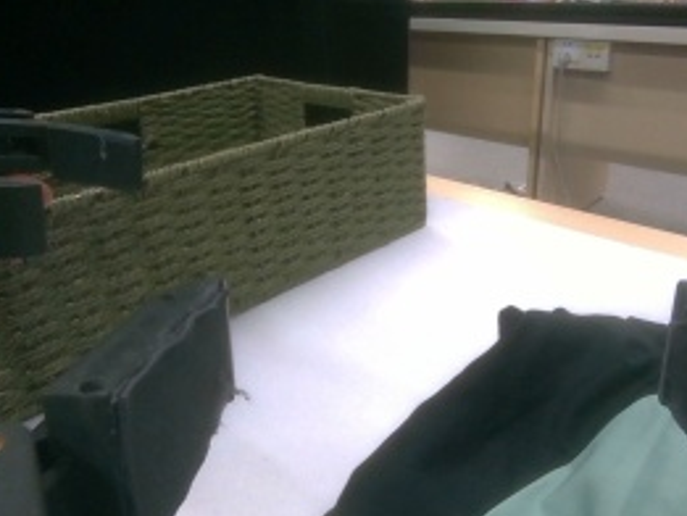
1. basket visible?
yes
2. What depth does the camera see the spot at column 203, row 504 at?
11.1 inches or so.
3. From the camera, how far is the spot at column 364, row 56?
I'd say 41.4 inches.
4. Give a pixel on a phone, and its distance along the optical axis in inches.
I'd need a view that shows the phone, and this one doesn't.
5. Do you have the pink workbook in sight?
no
